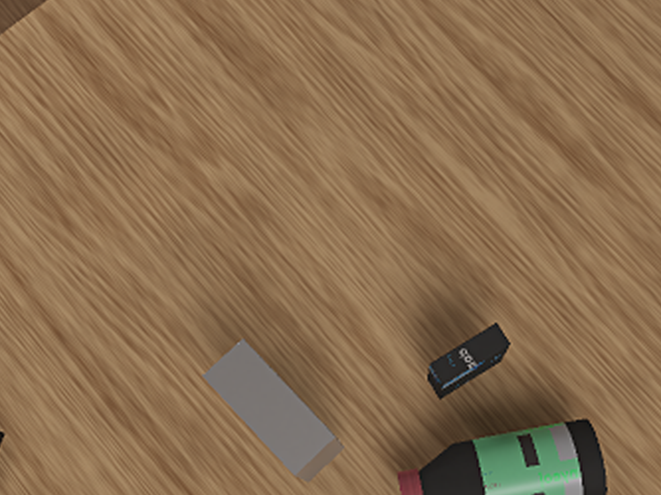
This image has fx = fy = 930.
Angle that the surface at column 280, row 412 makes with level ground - 0 degrees
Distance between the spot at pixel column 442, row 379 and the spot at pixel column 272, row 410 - 10.2 cm
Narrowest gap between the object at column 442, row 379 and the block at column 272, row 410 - 7.0 cm
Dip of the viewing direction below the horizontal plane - 72 degrees
